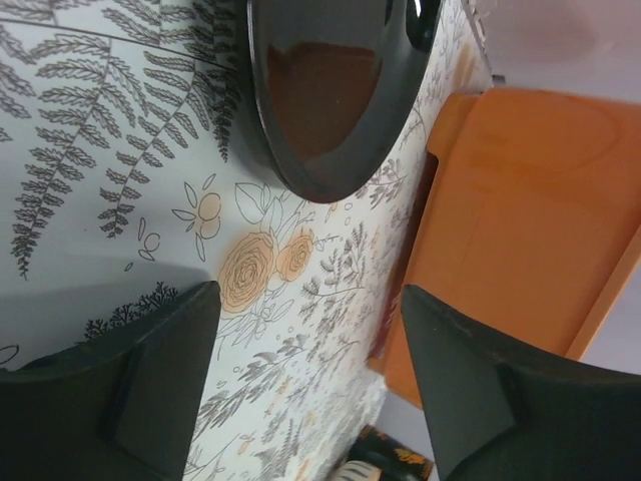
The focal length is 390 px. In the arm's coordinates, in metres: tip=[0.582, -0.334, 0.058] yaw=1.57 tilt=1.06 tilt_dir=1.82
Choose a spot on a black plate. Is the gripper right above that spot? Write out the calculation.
Black plate: pixel (333, 69)
Where the gripper would land: (240, 263)
Error right in the image ≈ 0.056 m
Error up in the image ≈ 0.065 m
Image right, in the arm's axes = (cos(yaw), sin(yaw)) = (cos(1.57), sin(1.57)) = (0.001, 1.000)
Image up, in the arm's axes = (-sin(yaw), cos(yaw)) = (-1.000, 0.001)
Move = error right × image right + error up × image up = 0.056 × (0.001, 1.000) + 0.065 × (-1.000, 0.001) = (-0.065, 0.056) m
New position = tip + move = (0.582, -0.334) + (-0.065, 0.056) = (0.517, -0.278) m
Length of the move = √((-0.065)² + 0.056²) = 0.086 m
Lined up (within 0.02 m)? 0.086 ≥ 0.02, so no
